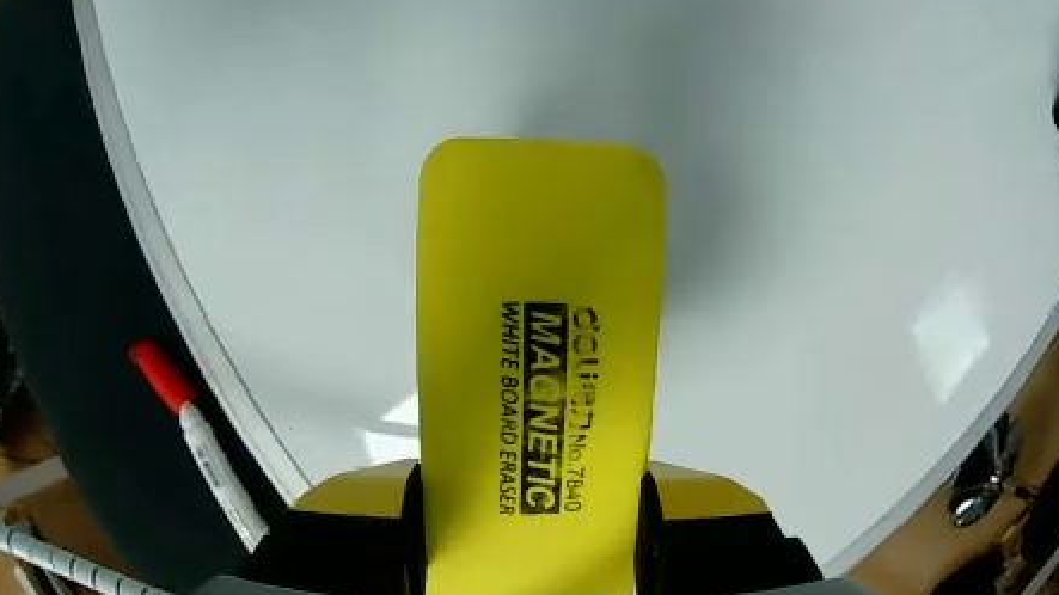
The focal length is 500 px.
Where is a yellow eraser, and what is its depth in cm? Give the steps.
Pixel: (543, 232)
Edges: (419, 379), (653, 379)
Apparent span = 653 - 419 = 234 px
True span ≈ 4.3 cm
Distance = focal length × true span / apparent span = 500 × 4.3 / 234 = 9.2 cm
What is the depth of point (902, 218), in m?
0.184
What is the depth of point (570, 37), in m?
0.185
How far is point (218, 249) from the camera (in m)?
0.185
